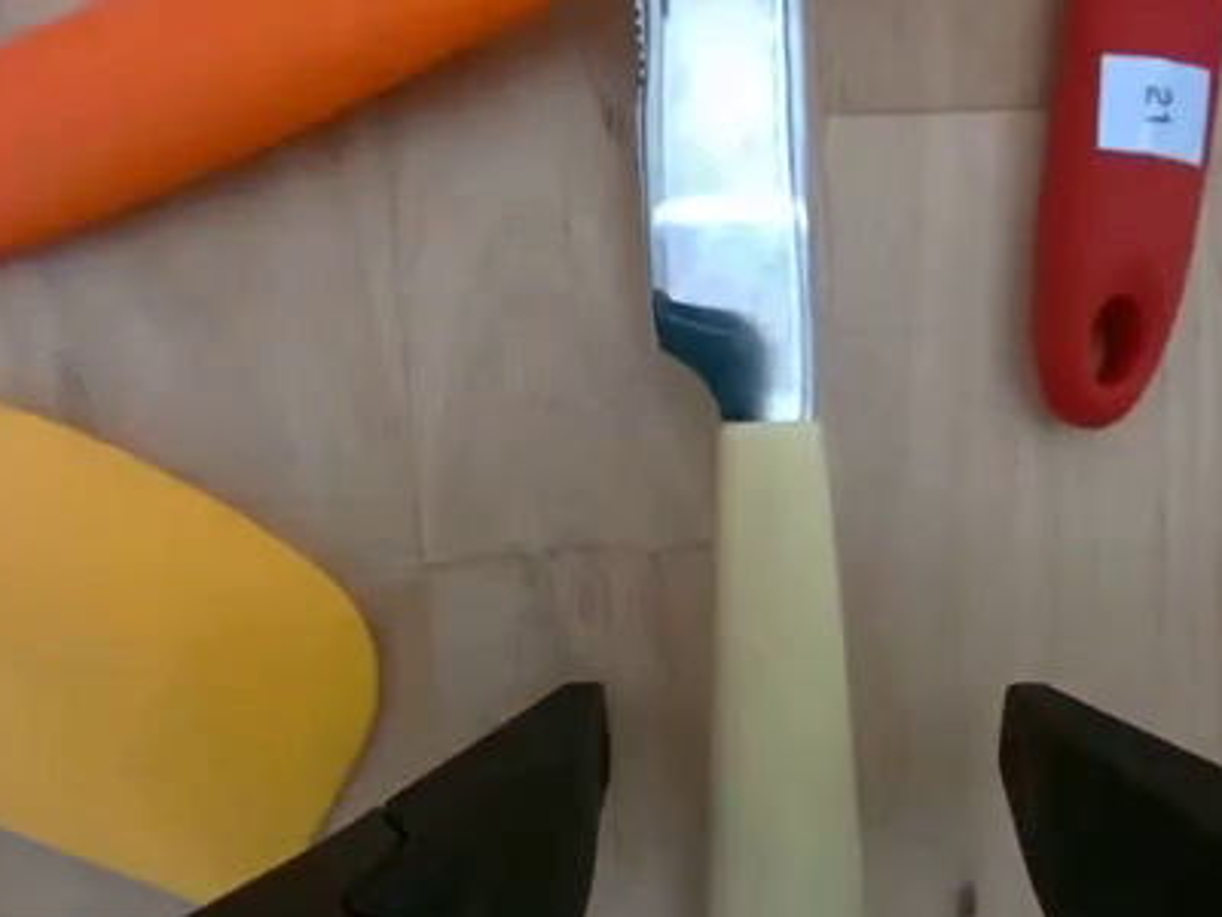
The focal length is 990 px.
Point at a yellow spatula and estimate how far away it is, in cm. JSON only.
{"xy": [29, 646], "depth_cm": 9.3}
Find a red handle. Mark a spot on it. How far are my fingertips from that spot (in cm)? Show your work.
Where the fingertips would meet: pixel (797, 726), depth ≈ 10.9 cm
Red handle: pixel (1125, 215), depth ≈ 10.1 cm
Ahead = object depth - fingertip depth = 10.1 - 10.9 = -0.8 cm
Right of the fingertips ≈ 3.3 cm
Down from the fingertips ≈ -5.4 cm
Distance = √(ahead² + right² + down²) = √((-0.8)² + 3.3² + (-5.4)²) = 6.4 cm
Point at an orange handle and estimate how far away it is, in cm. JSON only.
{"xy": [120, 126], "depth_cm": 8.9}
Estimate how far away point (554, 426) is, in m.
0.10
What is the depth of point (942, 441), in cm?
11.0
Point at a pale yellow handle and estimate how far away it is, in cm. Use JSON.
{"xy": [774, 704], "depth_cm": 9.7}
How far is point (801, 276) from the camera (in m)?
0.10
